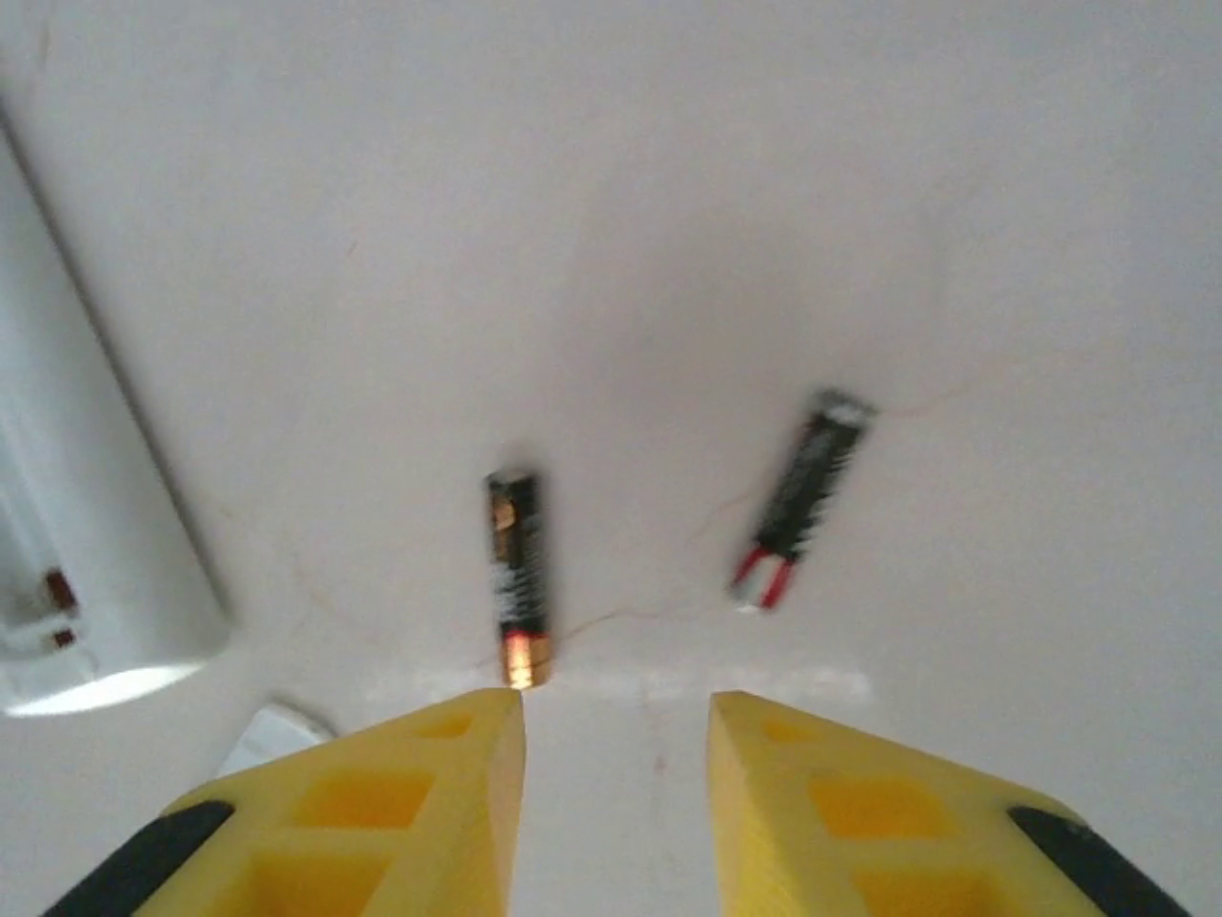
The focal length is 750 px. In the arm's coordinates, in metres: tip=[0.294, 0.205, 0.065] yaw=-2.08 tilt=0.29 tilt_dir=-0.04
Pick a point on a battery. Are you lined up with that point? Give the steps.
Battery: pixel (837, 425)
Going straight down, the gripper lands at: (654, 570)
Offset right in the picture ≈ 0.033 m
Offset up in the picture ≈ 0.031 m
Picture right, in the arm's axes = (cos(yaw), sin(yaw)) = (cos(-2.08), sin(-2.08)) = (-0.487, -0.873)
Picture up, in the arm's axes = (-sin(yaw), cos(yaw)) = (0.873, -0.487)
Move = offset right × picture right + offset up × picture up = 0.033 × (-0.487, -0.873) + 0.031 × (0.873, -0.487) = (0.011, -0.044) m
Target = tip + move = (0.294, 0.205) + (0.011, -0.044) = (0.305, 0.161) m
Length of the move = √(0.011² + (-0.044)²) = 0.045 m
Lined up (within 0.02 m)? 0.045 ≥ 0.02, so no
